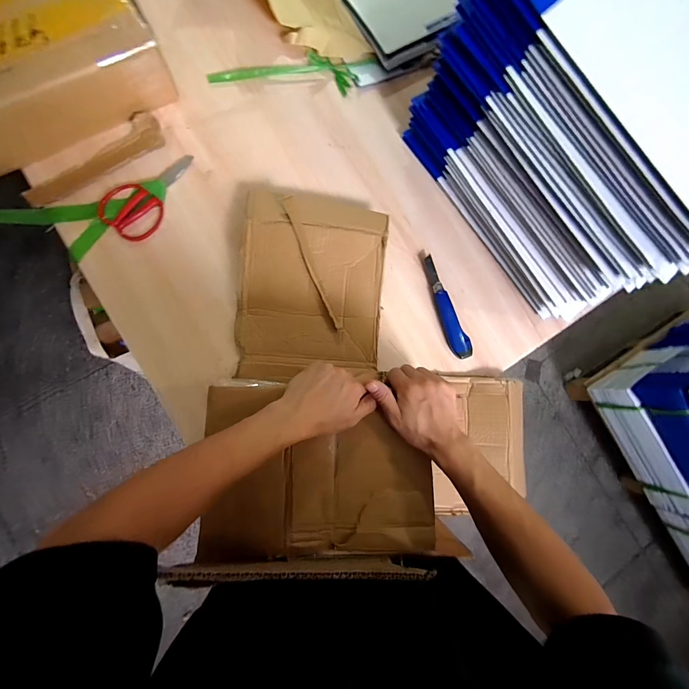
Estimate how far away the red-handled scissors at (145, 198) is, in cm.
56.9
